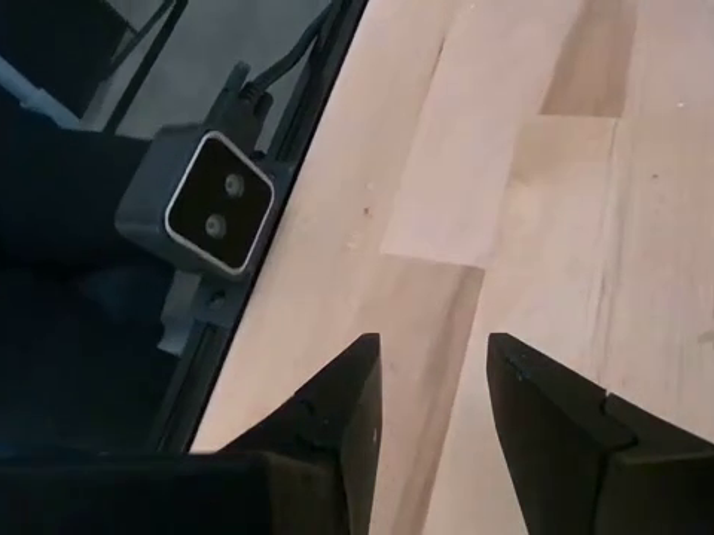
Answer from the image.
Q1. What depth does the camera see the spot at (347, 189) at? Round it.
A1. 21 cm

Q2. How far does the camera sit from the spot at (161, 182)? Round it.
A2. 17 cm

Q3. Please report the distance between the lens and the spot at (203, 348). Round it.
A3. 20 cm

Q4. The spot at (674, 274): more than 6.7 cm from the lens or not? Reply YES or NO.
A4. YES

